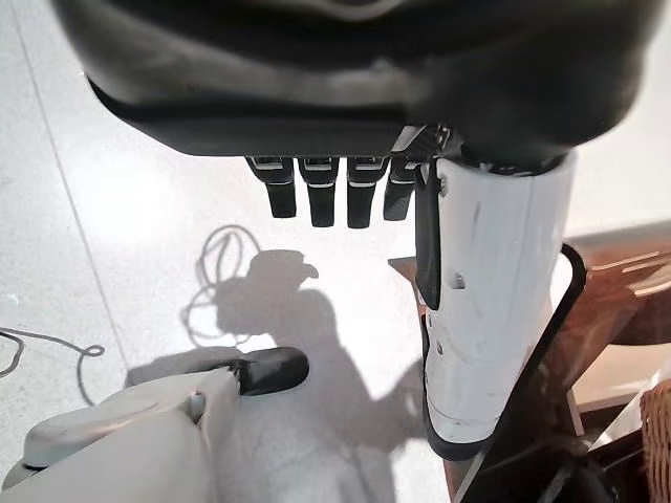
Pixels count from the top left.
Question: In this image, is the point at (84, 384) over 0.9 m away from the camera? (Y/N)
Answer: N

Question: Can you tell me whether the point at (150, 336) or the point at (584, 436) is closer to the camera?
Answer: The point at (150, 336)

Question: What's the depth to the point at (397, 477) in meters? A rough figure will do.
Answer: Around 0.53 m

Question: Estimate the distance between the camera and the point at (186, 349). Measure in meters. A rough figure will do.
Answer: Around 0.51 m

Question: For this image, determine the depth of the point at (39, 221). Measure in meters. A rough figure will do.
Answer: Around 0.51 m

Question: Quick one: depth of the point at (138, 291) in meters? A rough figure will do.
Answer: Around 0.51 m

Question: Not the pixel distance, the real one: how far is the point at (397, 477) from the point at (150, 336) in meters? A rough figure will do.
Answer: Around 0.44 m

